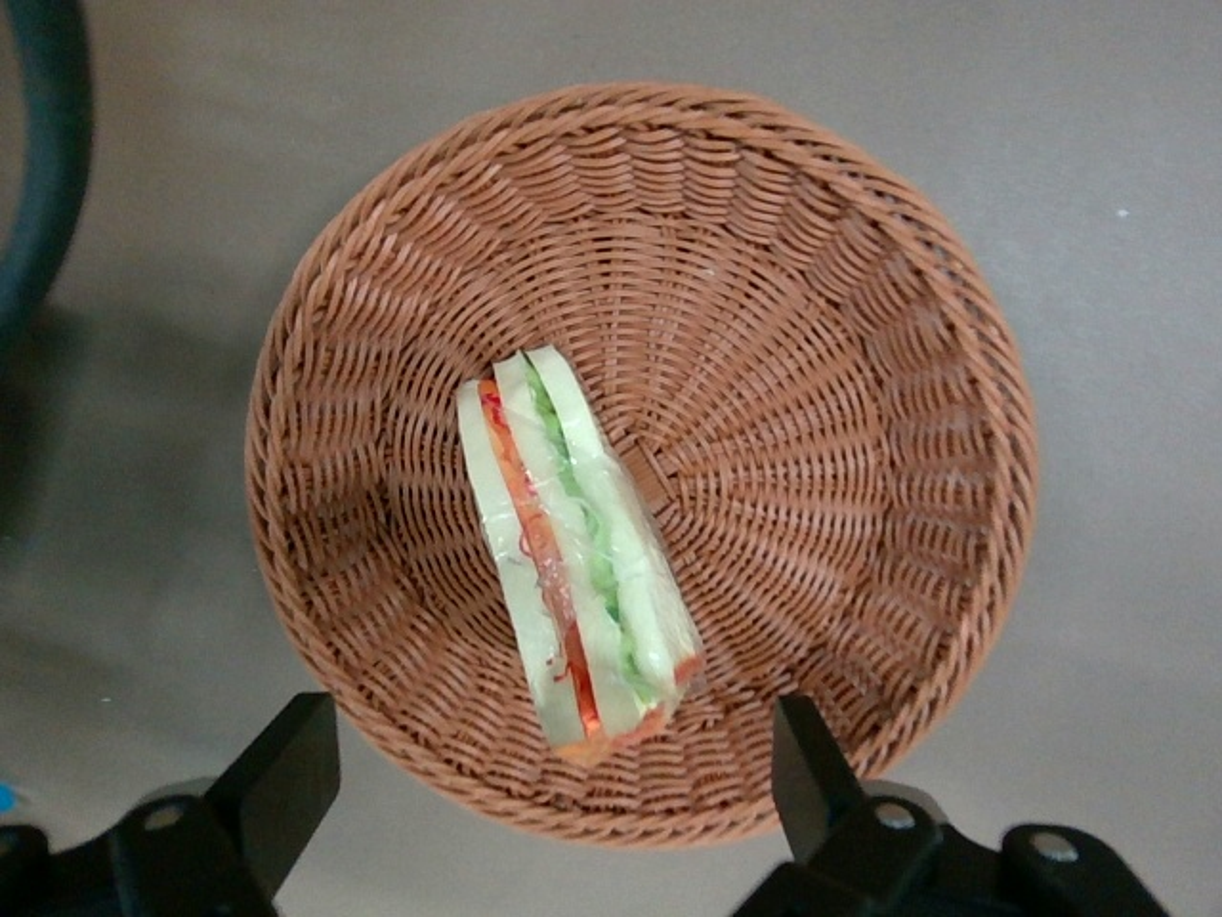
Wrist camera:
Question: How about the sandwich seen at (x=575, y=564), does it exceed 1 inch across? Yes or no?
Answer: yes

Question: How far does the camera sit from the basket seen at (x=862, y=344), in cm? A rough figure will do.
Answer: 30 centimeters

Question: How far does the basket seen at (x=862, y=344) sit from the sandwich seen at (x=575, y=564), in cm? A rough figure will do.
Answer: 15 centimeters

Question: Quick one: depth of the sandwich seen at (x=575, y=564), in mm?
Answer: 238 millimeters

